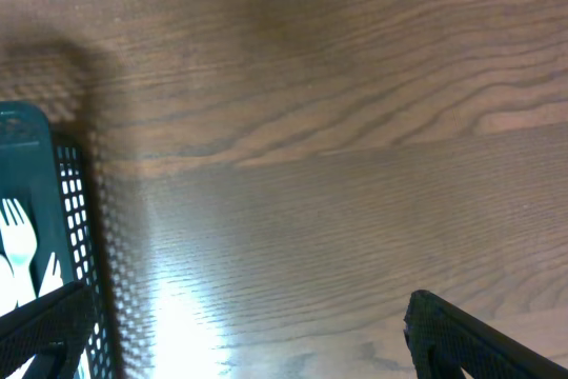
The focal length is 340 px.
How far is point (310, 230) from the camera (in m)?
0.307
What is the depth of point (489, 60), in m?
0.307
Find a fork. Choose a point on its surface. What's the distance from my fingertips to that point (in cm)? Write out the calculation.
Where the fingertips would meet: at (246, 313), depth: about 9.5 cm
Fork: at (17, 233), depth: about 27.6 cm
Forward = object depth - fingertip depth = 27.6 - 9.5 = 18.1 cm
Right of the fingertips: about -18.8 cm
Down from the fingertips: about 0.2 cm
Total distance = sqrt(forward^2 + right^2 + down^2) = sqrt(18.1^2 + (-18.8)^2 + 0.2^2) = 26.1 cm
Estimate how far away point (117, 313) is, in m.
0.299
